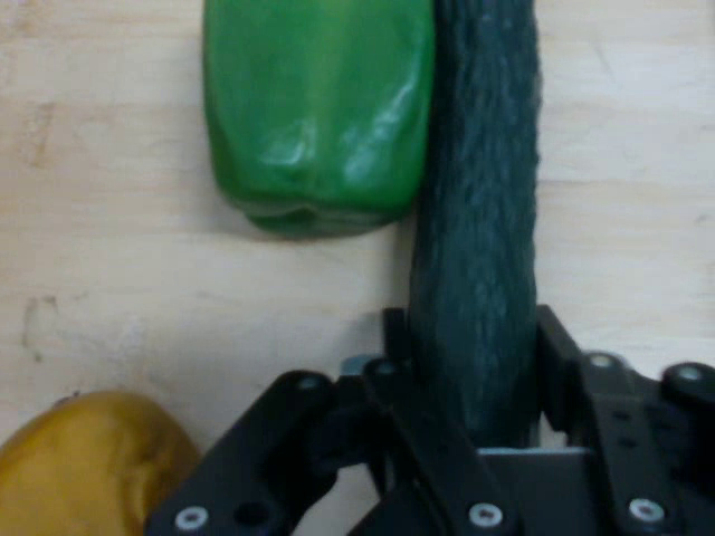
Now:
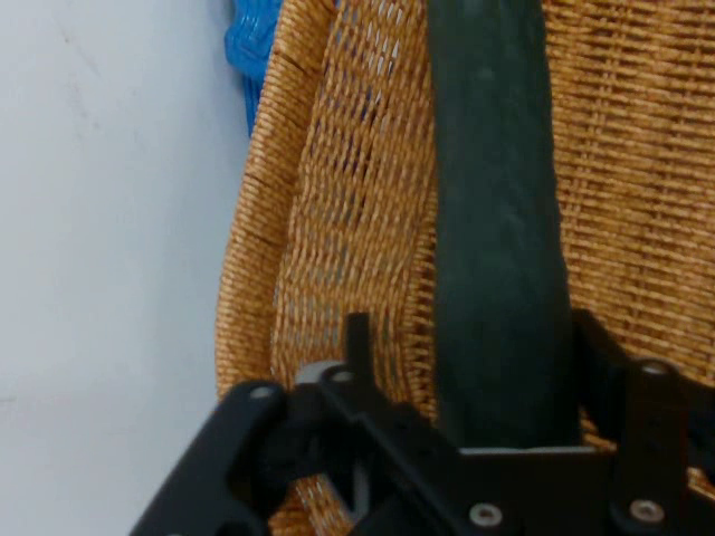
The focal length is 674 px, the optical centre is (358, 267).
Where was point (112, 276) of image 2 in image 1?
out of view
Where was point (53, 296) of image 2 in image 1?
out of view
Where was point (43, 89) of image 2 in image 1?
out of view
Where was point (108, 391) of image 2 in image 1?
out of view
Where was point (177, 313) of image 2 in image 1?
out of view
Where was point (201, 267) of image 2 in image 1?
out of view
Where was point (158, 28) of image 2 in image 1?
out of view
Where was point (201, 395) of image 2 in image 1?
out of view
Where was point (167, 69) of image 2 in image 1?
out of view
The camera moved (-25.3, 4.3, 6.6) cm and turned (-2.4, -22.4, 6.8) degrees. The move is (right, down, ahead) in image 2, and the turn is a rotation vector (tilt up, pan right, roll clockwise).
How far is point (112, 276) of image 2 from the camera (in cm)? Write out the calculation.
Match in image 1: out of view, so can't triangulate
Depth by eye: about 42.3 cm
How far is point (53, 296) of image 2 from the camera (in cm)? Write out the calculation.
Match in image 1: out of view, so can't triangulate
Depth by eye: about 39.1 cm
